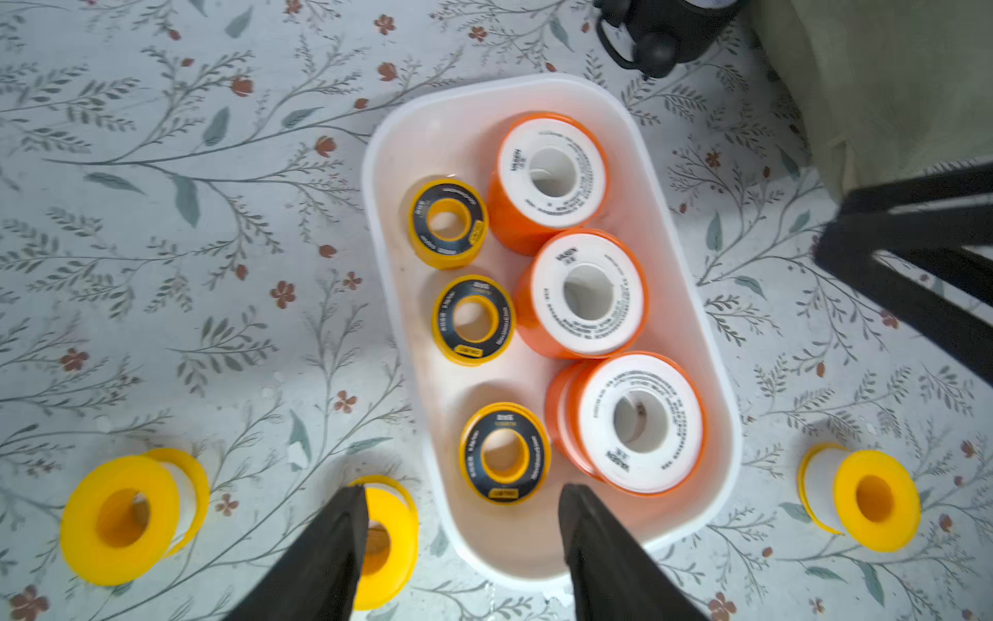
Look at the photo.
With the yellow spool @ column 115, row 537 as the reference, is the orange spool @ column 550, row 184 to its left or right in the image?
Right.
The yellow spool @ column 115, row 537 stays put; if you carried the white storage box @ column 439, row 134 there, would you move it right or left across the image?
Left.
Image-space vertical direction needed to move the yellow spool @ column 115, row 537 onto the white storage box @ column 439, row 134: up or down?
Up.
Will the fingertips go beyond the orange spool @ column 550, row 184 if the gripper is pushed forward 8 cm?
Nope.
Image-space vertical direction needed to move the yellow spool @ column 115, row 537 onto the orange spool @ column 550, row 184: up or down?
Up.
